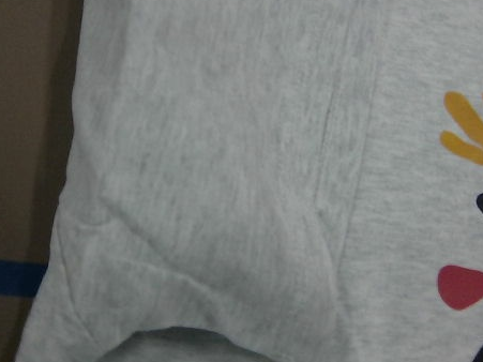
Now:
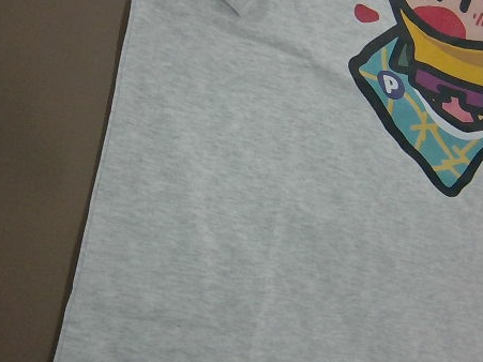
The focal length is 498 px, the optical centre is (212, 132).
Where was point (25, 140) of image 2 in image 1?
out of view
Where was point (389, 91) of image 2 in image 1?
out of view
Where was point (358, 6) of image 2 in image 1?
[444, 273]
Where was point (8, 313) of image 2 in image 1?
out of view
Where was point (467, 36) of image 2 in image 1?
out of view
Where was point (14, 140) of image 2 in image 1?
out of view
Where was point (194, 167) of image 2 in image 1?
out of view
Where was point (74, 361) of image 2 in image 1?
out of view
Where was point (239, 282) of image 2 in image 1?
out of view
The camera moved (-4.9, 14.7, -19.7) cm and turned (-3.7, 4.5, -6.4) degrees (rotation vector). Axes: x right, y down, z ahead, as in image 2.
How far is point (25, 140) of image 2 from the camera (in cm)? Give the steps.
In image 1: out of view, so can't triangulate
Depth ≈ 28.5 cm
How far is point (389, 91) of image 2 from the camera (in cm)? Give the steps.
In image 1: out of view, so can't triangulate
Depth ≈ 38.1 cm
